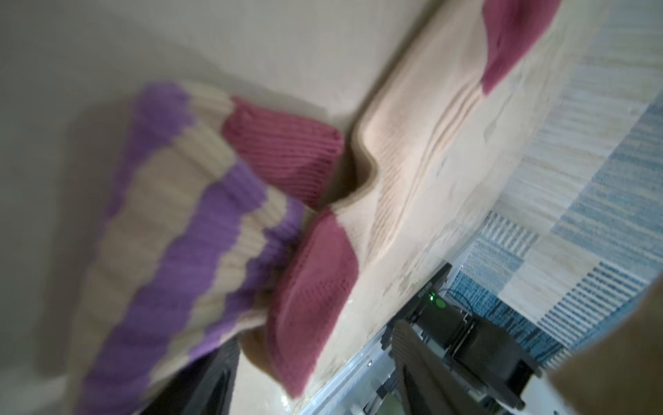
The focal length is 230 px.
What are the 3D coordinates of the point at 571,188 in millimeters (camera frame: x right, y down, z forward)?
(495, -25, 458)

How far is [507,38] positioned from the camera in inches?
3.99

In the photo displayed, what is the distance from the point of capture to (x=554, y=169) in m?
0.47

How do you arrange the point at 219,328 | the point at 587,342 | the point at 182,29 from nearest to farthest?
the point at 182,29, the point at 219,328, the point at 587,342

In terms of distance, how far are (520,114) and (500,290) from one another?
502 millimetres

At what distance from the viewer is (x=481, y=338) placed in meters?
0.33

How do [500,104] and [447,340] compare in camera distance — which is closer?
[500,104]

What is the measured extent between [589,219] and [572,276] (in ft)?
0.42

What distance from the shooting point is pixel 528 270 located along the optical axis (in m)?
0.55

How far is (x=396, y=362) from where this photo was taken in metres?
0.09

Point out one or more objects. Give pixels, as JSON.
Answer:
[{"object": "striped sock", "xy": [172, 233]}]

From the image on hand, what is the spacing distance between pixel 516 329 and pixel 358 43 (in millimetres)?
839

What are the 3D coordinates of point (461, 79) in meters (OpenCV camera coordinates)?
(0.060, -0.049, 0.100)

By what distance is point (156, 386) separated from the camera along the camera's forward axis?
63mm

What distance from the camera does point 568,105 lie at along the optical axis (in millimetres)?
425

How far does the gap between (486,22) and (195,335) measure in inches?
5.61

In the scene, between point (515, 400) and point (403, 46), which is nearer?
point (403, 46)

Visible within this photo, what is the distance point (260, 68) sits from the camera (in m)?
0.05
